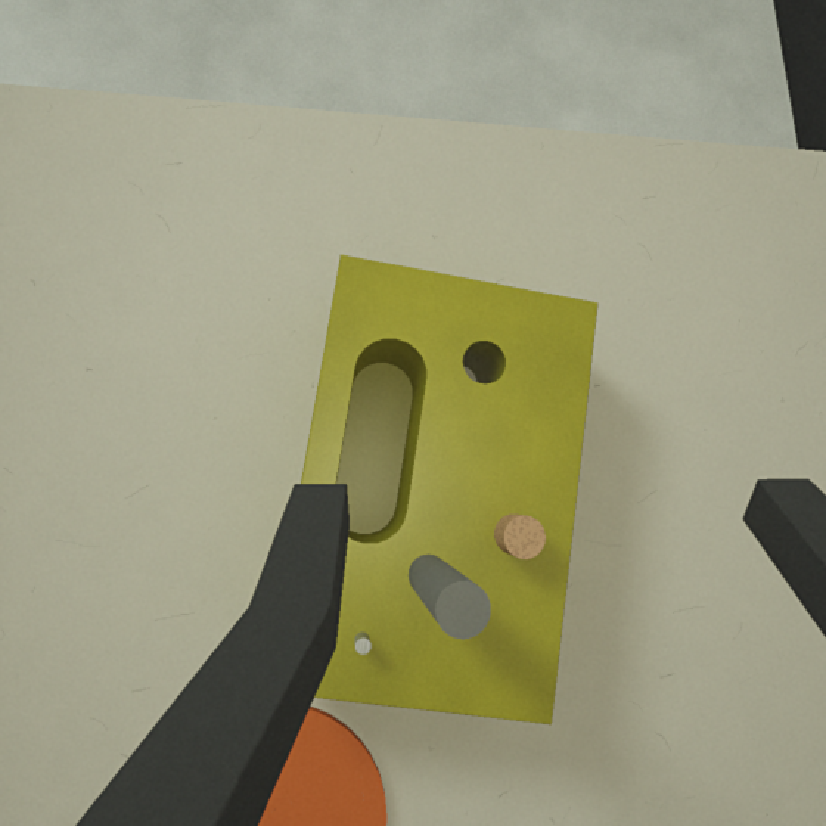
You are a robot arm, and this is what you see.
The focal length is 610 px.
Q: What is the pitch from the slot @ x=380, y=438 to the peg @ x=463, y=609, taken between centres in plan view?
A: Roughly 1.9 inches
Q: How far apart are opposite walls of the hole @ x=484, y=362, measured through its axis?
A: Roughly 0.6 inches
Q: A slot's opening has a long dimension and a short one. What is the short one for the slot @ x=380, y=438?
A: Roughly 1.0 inches
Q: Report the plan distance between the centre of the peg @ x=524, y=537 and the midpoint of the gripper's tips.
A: Roughly 1.1 inches
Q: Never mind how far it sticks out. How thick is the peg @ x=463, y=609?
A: Roughly 0.5 inches
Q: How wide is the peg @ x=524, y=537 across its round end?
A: Roughly 0.5 inches
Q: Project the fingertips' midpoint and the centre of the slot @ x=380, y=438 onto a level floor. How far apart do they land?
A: Roughly 1.1 inches
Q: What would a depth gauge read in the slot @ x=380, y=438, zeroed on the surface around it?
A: Roughly 1.7 inches
